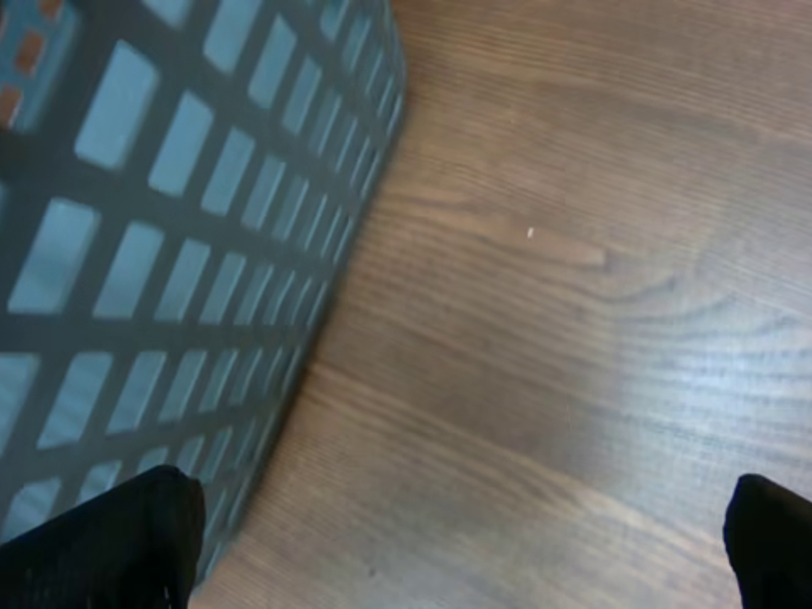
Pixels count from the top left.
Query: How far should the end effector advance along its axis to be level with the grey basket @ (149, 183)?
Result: 2.7 inches
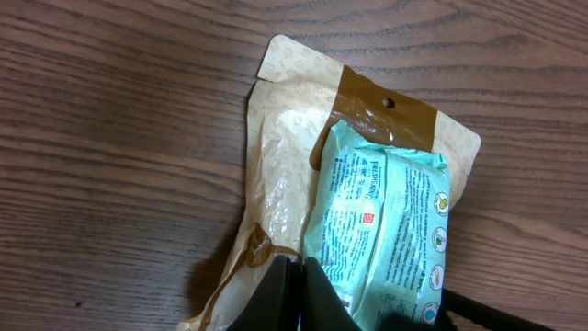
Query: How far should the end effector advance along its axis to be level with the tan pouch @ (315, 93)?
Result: 3.6 inches
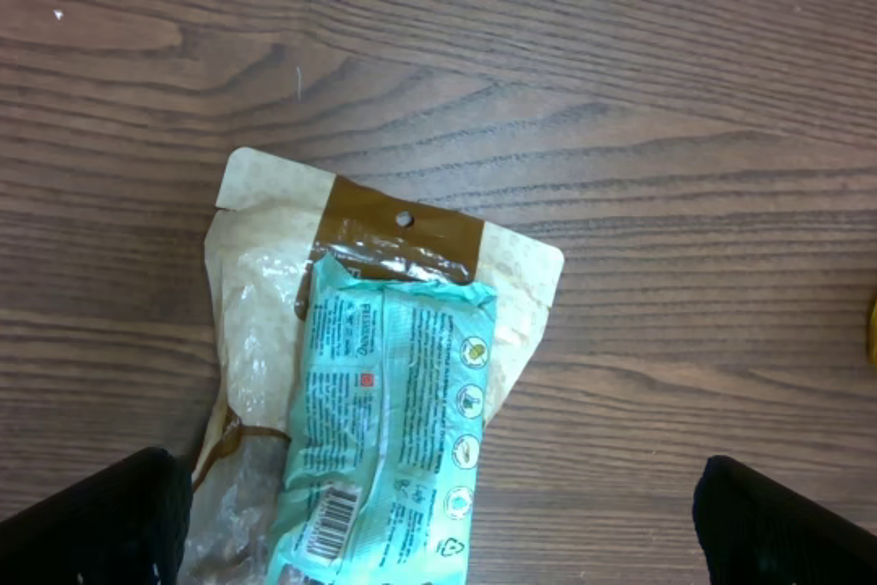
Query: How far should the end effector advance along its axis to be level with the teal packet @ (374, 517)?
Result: 2.8 inches
